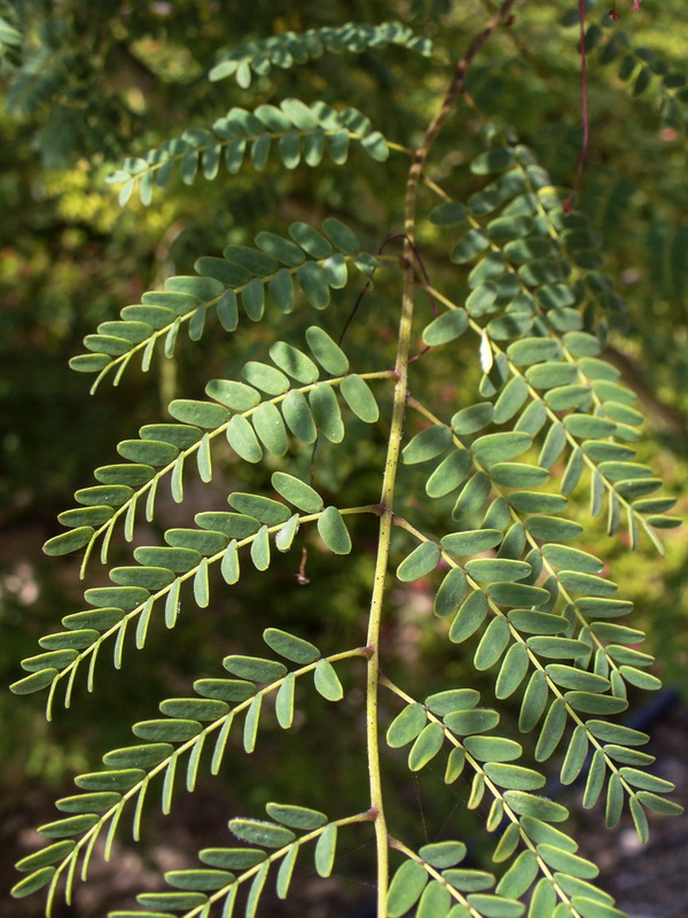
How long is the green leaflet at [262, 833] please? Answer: 0.6 in.
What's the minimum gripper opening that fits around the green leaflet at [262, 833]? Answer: 0.2 in.
